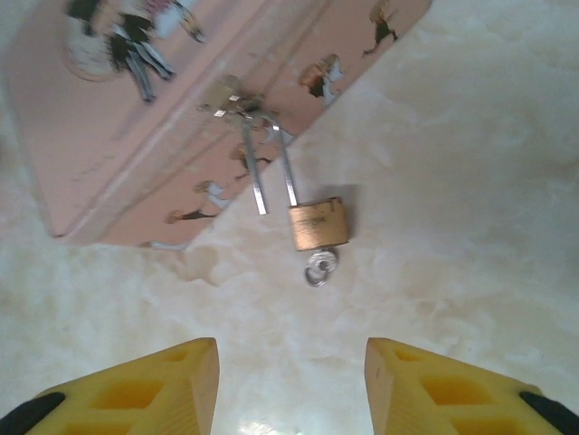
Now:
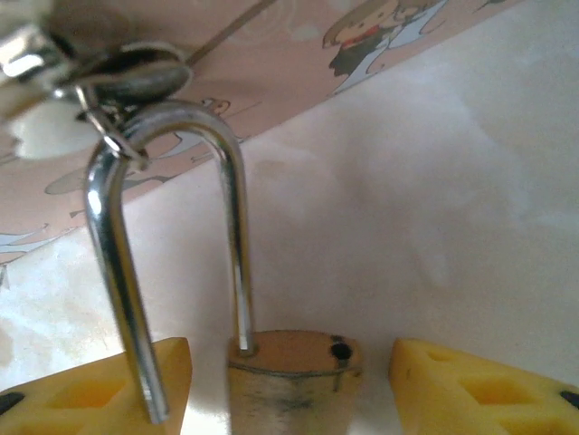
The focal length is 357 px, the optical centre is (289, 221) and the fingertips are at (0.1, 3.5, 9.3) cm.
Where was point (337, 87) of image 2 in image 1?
[325, 105]
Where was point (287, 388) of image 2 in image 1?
[312, 211]
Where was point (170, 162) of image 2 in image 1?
[267, 148]
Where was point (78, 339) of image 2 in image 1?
[243, 243]
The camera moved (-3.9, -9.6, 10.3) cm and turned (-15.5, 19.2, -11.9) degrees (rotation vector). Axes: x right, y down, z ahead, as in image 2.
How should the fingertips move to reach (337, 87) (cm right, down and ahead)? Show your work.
Match in image 1: (325, 105)
Lens distortion: small
Without the rotation = (325, 105) rotated by (15.5, -19.2, 11.9) degrees = (239, -19)
Disparity in y = -19 − 87 = -106 px
Pixels from centre = -19 − 221 = -240 px
Depth = (focal length × move down − pixels from centre × move ahead) / disparity = (357 × (-9.6) − (-240) × 10.3) / (-106) = (-3427.2 − (-2472)) / (-106) = -955.2 / (-106) = 9.0 cm
Right of the camera = (x − centre x) × depth / focal length = (337 − 289) × 9.0 / 357 = 1.2 cm
Down from the camera = (y − centre y) × depth / focal length = (87 − 221) × 9.0 / 357 = -3.4 cm
Offset = (right, down, depth) − fingertips = (1.2, -3.4, 9.0) − (0.1, 3.5, 9.3) = (1.1, -6.9, -0.3) cm
Between the fingers? no
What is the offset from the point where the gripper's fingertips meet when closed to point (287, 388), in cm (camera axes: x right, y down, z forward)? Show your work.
Match in image 1: (312, 211)
Lens distortion: small
Without the rotation = (312, 211) rotated by (15.5, -19.2, 11.9) degrees = (201, 101)
Disparity in y = 101 − 388 = -287 px
Pixels from centre = 101 − 221 = -120 px
Depth = (focal length × move down − pixels from centre × move ahead) / disparity = (357 × (-9.6) − (-120) × 10.3) / (-287) = (-3427.2 − (-1236)) / (-287) = -2191.2 / (-287) = 7.6 cm
Right of the camera = (x − centre x) × depth / focal length = (287 − 289) × 7.6 / 357 = 0.0 cm
Down from the camera = (y − centre y) × depth / focal length = (388 − 221) × 7.6 / 357 = 3.6 cm
Offset = (right, down, depth) − fingertips = (0.0, 3.6, 7.6) − (0.1, 3.5, 9.3) = (-0.1, 0.1, -1.7) cm
Between the fingers? yes
